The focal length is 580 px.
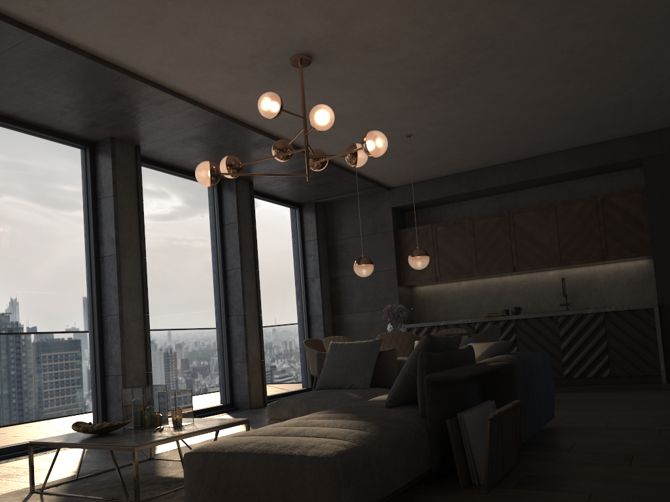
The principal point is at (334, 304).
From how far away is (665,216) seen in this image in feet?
22.8

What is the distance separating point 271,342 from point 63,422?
3.36 m

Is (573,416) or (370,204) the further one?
(370,204)

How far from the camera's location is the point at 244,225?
7.60m

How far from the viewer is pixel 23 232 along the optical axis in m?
5.26

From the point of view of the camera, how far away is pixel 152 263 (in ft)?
21.4

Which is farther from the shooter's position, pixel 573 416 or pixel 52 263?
pixel 52 263

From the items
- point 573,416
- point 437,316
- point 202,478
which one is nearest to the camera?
point 202,478

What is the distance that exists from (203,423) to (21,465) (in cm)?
184

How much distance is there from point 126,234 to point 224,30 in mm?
2564

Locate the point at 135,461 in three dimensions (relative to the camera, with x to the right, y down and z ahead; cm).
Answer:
(-103, 81, 297)

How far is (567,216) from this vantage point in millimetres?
7658

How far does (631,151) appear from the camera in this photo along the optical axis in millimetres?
7163

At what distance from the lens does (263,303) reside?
8.23 metres

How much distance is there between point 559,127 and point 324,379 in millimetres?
4202

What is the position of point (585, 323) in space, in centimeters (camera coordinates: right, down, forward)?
(316, 24, 731)

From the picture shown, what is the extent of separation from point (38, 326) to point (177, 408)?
2.47 metres

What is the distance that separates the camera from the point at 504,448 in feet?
9.95

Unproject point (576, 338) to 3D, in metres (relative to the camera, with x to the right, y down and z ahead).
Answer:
(3.08, 0.45, 7.36)

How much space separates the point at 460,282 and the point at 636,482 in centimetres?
610

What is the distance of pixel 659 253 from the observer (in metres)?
6.96

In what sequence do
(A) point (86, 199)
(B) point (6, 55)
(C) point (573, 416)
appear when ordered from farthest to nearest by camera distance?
(A) point (86, 199) > (C) point (573, 416) > (B) point (6, 55)

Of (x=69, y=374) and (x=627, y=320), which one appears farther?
(x=627, y=320)
